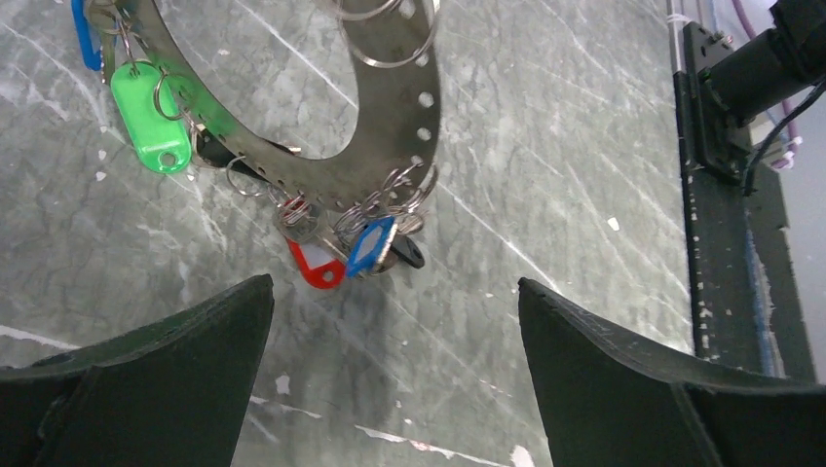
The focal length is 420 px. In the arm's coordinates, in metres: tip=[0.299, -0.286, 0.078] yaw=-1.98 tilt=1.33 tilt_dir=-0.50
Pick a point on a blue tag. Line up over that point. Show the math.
Blue tag: pixel (371, 248)
Where the gripper would land: (352, 323)
Offset right in the picture ≈ -0.009 m (measured in the arm's xy plane; from this camera angle, the point appears right of the landing spot)
Offset up in the picture ≈ 0.013 m
Picture right, in the arm's axes = (cos(yaw), sin(yaw)) = (cos(-1.98), sin(-1.98)) = (-0.398, -0.917)
Picture up, in the arm's axes = (-sin(yaw), cos(yaw)) = (0.917, -0.398)
Move = offset right × picture right + offset up × picture up = -0.009 × (-0.398, -0.917) + 0.013 × (0.917, -0.398) = (0.016, 0.003) m
Target = tip + move = (0.299, -0.286) + (0.016, 0.003) = (0.315, -0.283) m
Distance to move = √(0.016² + 0.003²) = 0.016 m
Already lined up (within 0.02 m)? 0.016 < 0.02, so yes
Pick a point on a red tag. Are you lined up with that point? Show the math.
Red tag: pixel (319, 267)
Where the gripper would land: (352, 323)
Offset right in the picture ≈ -0.019 m
Offset up in the picture ≈ 0.024 m
Picture right, in the arm's axes = (cos(yaw), sin(yaw)) = (cos(-1.98), sin(-1.98)) = (-0.398, -0.917)
Picture up, in the arm's axes = (-sin(yaw), cos(yaw)) = (0.917, -0.398)
Move = offset right × picture right + offset up × picture up = -0.019 × (-0.398, -0.917) + 0.024 × (0.917, -0.398) = (0.030, 0.008) m
Target = tip + move = (0.299, -0.286) + (0.030, 0.008) = (0.329, -0.278) m
Distance to move = √(0.030² + 0.008²) = 0.031 m
Lined up (within 0.02 m)? 0.031 ≥ 0.02, so no
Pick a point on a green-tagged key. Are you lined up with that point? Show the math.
Green-tagged key: pixel (159, 135)
Where the gripper would land: (352, 323)
Offset right in the picture ≈ -0.097 m
Offset up in the picture ≈ 0.069 m
Picture right, in the arm's axes = (cos(yaw), sin(yaw)) = (cos(-1.98), sin(-1.98)) = (-0.398, -0.917)
Picture up, in the arm's axes = (-sin(yaw), cos(yaw)) = (0.917, -0.398)
Move = offset right × picture right + offset up × picture up = -0.097 × (-0.398, -0.917) + 0.069 × (0.917, -0.398) = (0.102, 0.061) m
Target = tip + move = (0.299, -0.286) + (0.102, 0.061) = (0.401, -0.225) m
Distance to move = √(0.102² + 0.061²) = 0.119 m
Lined up (within 0.02 m)? 0.119 ≥ 0.02, so no
